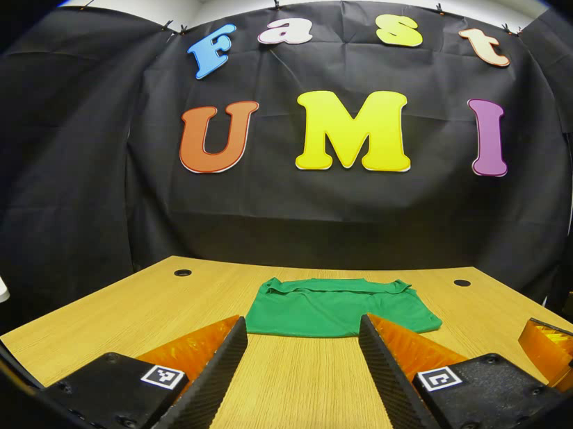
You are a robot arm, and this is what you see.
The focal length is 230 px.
Q: Are the camera and pixel column 284, row 356 less than 0.2 metres apart?
A: No.
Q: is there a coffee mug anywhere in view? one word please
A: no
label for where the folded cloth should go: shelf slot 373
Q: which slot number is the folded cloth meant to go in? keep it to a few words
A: slot 373
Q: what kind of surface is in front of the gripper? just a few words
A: a light wooden tabletop
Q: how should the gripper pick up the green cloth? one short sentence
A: pinch a raised fold or edge of the fabric gently and lift it slowly.
Q: Would you say the shirt at column 343, row 307 sits under 0.3 metres away from the camera?
A: No.
